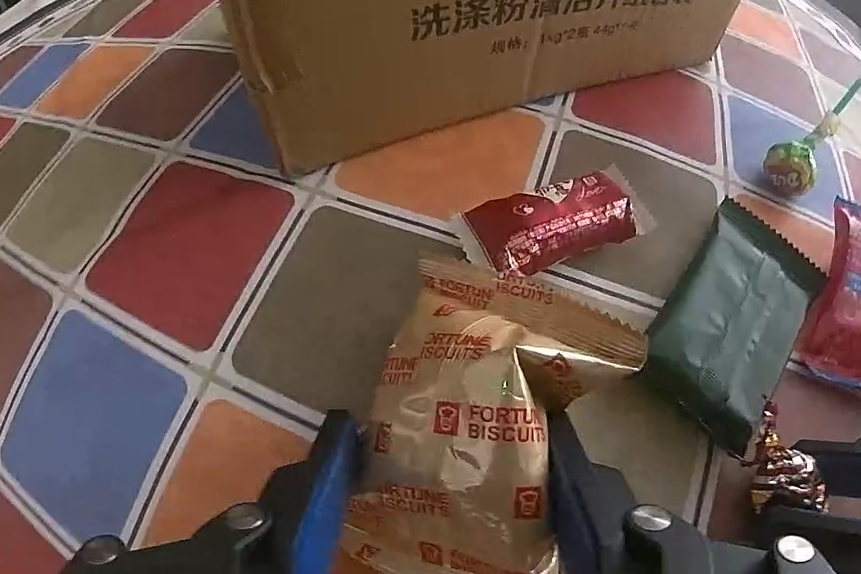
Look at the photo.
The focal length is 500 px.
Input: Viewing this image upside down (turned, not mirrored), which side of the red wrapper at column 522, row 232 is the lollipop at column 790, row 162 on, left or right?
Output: left
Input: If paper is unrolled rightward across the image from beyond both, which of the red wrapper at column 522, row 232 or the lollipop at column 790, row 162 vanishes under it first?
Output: the red wrapper
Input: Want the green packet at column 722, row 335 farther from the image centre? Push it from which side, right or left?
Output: left
